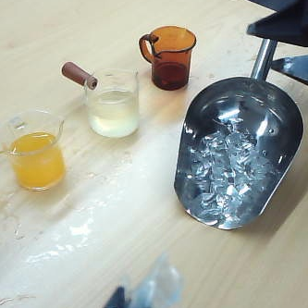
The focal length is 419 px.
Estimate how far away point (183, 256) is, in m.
0.382
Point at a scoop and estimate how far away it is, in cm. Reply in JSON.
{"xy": [241, 144], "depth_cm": 44.4}
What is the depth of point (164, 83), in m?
0.536
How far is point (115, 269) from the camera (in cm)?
37.1
